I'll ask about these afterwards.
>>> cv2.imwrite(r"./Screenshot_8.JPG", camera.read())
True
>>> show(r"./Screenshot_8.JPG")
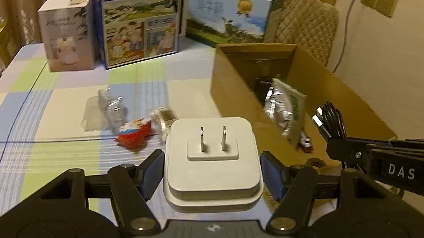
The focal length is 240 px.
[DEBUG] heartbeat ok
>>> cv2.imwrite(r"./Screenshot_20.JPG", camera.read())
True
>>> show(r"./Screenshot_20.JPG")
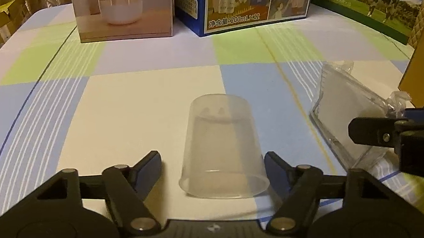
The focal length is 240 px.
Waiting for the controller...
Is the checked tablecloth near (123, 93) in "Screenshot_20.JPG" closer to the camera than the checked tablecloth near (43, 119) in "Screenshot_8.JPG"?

yep

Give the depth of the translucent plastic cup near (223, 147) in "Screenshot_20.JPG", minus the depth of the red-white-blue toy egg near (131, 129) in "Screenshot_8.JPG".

-25.4 cm

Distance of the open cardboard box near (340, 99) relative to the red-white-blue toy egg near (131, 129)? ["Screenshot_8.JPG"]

40.8 cm

